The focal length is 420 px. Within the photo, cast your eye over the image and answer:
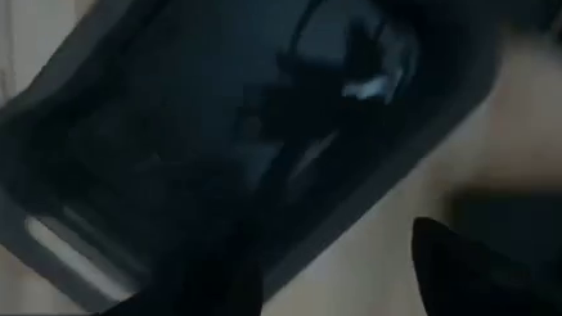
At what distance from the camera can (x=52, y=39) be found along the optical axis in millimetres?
292

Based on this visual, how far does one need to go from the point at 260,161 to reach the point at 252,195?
0.02 m

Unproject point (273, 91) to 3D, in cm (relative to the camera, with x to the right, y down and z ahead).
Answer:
(-0.5, -4.4, 28.2)

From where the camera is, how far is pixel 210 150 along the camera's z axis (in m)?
0.29

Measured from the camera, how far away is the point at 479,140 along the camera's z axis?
0.28 meters

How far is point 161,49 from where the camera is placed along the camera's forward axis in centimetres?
27.8

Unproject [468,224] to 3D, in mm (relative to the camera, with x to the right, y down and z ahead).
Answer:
(138, 49, 295)

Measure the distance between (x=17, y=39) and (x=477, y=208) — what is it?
0.34m

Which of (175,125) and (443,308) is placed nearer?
(443,308)

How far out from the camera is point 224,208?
0.942 ft

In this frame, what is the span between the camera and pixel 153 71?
280mm

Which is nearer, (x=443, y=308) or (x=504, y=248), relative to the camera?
(x=443, y=308)

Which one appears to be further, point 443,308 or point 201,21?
point 201,21

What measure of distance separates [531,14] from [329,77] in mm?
140

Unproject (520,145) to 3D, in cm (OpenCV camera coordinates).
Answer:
(16.9, -0.9, 28.3)

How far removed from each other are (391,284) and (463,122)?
0.13 metres

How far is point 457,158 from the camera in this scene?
0.944 feet

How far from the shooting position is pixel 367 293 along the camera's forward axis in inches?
12.27

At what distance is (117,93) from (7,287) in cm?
18.0

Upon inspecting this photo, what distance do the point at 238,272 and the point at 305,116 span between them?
21.2 centimetres

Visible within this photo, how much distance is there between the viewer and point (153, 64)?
280mm
